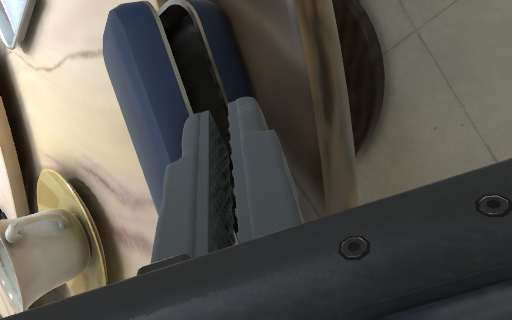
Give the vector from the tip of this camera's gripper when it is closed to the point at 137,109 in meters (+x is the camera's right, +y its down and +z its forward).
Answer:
(-0.044, -0.011, 0.035)

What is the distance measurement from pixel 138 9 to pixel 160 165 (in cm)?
6.9

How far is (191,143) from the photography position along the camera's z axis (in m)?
0.132

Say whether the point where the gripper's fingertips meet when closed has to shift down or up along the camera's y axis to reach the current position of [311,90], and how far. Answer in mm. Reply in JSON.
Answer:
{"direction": "up", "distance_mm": 19}

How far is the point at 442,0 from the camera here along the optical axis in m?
0.834

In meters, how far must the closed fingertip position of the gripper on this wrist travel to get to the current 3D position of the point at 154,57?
0.051

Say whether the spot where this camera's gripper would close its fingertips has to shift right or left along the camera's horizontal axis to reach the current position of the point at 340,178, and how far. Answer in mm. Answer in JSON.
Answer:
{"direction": "right", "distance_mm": 52}

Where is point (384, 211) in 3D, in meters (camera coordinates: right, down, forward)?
(0.020, 0.008, 0.065)

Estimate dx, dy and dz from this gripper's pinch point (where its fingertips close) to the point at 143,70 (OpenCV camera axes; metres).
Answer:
(-0.038, -0.026, 0.021)

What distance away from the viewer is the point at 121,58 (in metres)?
0.187

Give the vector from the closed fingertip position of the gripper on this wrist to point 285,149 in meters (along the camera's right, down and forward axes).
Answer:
(0.025, 0.007, 0.047)

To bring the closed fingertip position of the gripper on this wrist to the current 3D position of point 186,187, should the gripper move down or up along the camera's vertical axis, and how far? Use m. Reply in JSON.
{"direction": "down", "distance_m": 0.020}

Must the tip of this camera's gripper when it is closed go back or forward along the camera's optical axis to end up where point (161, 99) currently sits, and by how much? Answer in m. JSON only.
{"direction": "forward", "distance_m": 0.022}

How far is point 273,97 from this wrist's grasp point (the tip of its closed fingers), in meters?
0.051

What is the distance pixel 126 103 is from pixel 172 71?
0.129 feet

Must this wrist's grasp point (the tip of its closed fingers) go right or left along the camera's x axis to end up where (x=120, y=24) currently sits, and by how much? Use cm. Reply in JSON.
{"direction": "left", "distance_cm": 4.8}

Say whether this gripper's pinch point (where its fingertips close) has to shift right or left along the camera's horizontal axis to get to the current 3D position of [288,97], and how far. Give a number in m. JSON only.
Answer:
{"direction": "right", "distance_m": 0.026}

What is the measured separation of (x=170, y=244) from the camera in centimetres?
9.5

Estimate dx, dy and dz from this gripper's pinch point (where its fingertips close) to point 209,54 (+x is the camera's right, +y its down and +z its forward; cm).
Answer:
(-1.1, -3.7, 3.7)

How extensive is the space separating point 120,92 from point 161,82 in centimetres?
4.3
